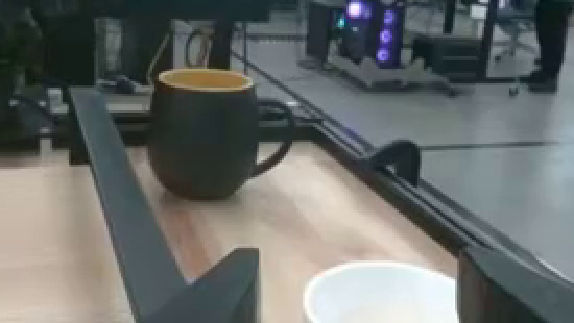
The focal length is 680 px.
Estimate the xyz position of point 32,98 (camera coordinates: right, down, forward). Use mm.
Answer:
(-280, -69, 745)

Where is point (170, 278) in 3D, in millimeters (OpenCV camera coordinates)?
(-23, 23, 134)

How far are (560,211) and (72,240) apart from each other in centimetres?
316.4

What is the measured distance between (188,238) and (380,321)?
250mm

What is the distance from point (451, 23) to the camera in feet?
16.531

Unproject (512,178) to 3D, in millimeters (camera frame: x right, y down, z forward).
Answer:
(1143, 84, 3418)

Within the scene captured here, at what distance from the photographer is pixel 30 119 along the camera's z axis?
2.375 feet

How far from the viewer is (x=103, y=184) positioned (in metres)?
0.175

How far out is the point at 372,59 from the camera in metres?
4.836

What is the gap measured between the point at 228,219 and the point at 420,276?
10.99 inches

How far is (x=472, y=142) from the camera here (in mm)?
3827

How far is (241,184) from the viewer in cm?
63.9

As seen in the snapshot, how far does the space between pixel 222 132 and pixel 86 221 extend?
0.372 m

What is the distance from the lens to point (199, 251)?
21.04 inches

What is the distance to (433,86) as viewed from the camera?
4771mm

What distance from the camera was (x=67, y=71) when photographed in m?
1.078
